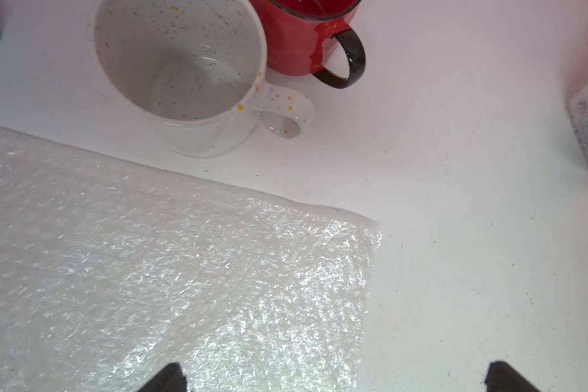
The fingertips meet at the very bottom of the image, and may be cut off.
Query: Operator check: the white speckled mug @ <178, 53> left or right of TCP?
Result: left
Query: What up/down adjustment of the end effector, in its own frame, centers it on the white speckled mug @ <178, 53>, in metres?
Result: 0.075m up
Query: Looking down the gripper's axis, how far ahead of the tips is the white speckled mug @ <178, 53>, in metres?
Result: 0.202m
